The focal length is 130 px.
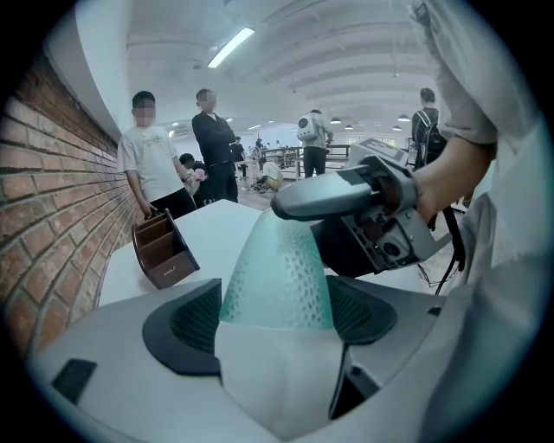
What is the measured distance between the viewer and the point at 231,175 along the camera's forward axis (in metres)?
1.34

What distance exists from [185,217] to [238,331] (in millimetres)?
527

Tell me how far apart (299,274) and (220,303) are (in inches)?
2.24

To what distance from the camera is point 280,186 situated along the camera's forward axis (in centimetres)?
301.2

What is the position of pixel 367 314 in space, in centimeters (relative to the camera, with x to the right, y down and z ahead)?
(4.3, 4.6, 4.5)

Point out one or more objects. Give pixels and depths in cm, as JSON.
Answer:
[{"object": "cup", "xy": [277, 269], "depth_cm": 8.2}]

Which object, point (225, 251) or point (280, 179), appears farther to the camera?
point (280, 179)

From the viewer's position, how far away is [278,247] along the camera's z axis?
0.10m

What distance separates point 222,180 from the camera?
127.1 cm

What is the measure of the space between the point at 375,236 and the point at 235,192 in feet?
5.06

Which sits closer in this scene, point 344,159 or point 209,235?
point 209,235

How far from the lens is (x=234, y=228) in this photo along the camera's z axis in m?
0.40

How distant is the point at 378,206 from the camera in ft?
0.34

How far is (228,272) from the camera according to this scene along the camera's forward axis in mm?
248

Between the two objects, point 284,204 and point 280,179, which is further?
point 280,179

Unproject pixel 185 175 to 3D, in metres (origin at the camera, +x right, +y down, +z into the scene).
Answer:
(-0.799, -0.379, 1.004)

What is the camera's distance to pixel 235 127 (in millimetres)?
3381

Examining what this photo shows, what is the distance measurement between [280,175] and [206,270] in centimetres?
288.1
